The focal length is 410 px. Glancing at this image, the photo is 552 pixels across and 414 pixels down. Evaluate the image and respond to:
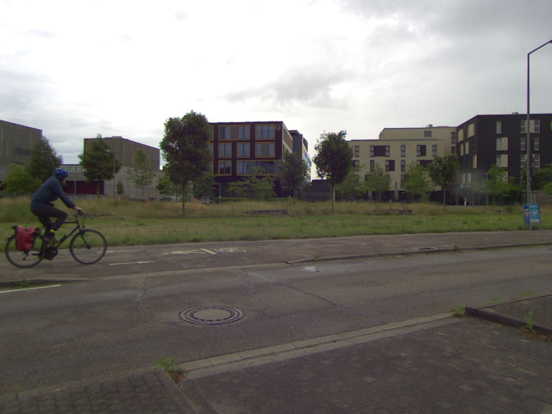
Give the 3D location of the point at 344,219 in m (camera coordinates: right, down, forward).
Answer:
(3.91, 0.67, 23.70)

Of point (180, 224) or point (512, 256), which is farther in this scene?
point (180, 224)

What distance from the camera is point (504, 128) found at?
75.5 metres

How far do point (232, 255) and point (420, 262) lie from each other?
4.46 meters

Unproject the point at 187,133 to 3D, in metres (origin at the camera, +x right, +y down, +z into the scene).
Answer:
(-5.79, -4.63, 26.81)

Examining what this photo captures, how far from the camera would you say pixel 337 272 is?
327 inches

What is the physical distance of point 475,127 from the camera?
76.1 m

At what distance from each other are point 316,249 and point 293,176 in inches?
1411

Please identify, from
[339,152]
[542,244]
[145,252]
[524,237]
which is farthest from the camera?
[339,152]

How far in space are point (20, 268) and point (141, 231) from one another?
7.44m

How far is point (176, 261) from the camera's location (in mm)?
9194

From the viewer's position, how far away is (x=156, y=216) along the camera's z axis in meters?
26.4

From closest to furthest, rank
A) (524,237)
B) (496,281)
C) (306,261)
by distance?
(496,281) → (306,261) → (524,237)

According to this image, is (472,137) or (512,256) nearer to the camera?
(512,256)

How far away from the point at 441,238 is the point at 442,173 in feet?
86.5

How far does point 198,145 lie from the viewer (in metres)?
27.2

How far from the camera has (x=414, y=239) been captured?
1370 cm

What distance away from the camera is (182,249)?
10903 mm

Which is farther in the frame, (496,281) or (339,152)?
(339,152)

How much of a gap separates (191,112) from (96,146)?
33.1m

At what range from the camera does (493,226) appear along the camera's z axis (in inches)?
762

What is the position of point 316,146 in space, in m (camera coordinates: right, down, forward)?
(3.16, -4.55, 32.26)

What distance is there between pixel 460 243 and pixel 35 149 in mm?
45319
